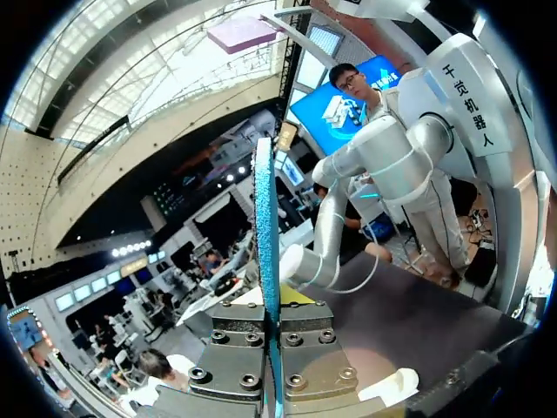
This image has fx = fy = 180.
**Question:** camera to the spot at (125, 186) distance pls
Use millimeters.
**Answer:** 4605 millimeters

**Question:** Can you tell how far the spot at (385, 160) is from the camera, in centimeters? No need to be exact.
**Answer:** 30 centimeters

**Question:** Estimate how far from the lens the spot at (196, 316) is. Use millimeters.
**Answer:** 1684 millimeters

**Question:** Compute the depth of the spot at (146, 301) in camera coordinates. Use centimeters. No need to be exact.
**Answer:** 416 centimeters

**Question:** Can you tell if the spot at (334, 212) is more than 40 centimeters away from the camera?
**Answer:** yes

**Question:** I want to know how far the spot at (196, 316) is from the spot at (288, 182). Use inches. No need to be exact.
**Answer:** 213 inches

